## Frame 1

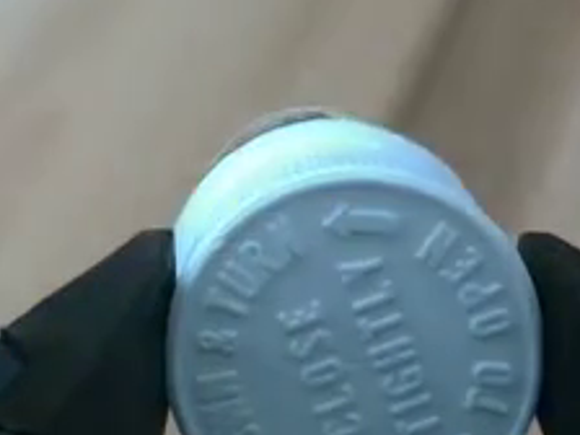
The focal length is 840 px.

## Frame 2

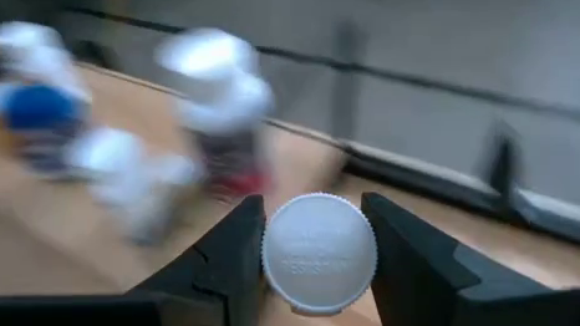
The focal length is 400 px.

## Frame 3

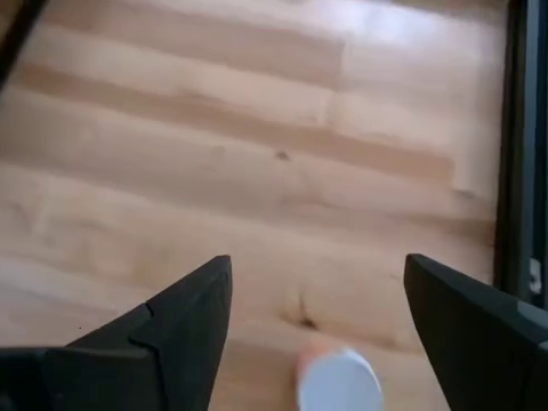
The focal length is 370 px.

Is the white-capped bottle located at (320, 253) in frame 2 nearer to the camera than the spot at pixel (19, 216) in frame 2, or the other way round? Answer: the white-capped bottle located at (320, 253) in frame 2
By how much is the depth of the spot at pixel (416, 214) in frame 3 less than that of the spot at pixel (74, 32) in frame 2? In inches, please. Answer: 91.4 inches
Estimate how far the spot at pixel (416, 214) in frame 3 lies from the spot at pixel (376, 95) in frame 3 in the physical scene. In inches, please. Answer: 2.9 inches
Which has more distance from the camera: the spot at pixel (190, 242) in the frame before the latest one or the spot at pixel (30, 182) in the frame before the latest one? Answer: the spot at pixel (30, 182) in the frame before the latest one
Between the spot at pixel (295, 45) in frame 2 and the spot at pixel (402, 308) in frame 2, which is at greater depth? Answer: the spot at pixel (295, 45) in frame 2
